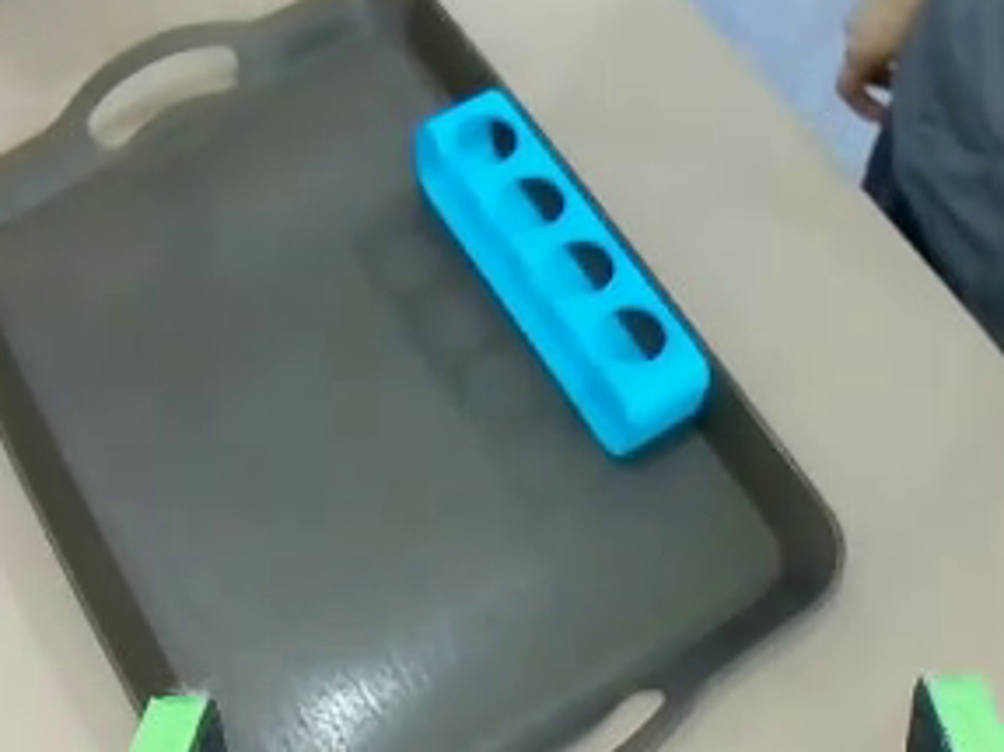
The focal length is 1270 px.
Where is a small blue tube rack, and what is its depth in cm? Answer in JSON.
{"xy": [557, 267], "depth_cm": 54.2}
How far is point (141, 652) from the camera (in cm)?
50.4
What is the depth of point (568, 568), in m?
0.535
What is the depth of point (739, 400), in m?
0.535
